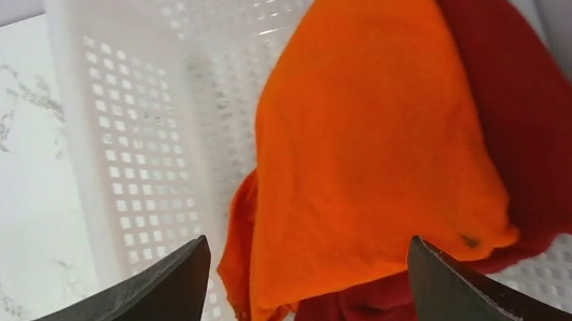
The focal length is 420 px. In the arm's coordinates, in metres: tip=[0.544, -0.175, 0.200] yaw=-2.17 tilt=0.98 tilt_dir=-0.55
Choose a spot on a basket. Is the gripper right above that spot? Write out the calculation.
Basket: at (171, 24)
Where the gripper would land: (322, 245)
Gap right in the picture ~ -0.113 m
Gap up in the picture ~ 0.164 m
Picture right, in the arm's axes = (cos(yaw), sin(yaw)) = (cos(-2.17), sin(-2.17)) = (-0.564, -0.826)
Picture up, in the arm's axes = (-sin(yaw), cos(yaw)) = (0.826, -0.564)
Move = gap right * picture right + gap up * picture up = -0.113 * (-0.564, -0.826) + 0.164 * (0.826, -0.564) = (0.199, 0.001) m
Target = tip + move = (0.544, -0.175) + (0.199, 0.001) = (0.743, -0.174) m
Length of the move = sqrt(0.199**2 + 0.001**2) = 0.199 m
Lined up (within 0.02 m)? 0.199 >= 0.02, so no
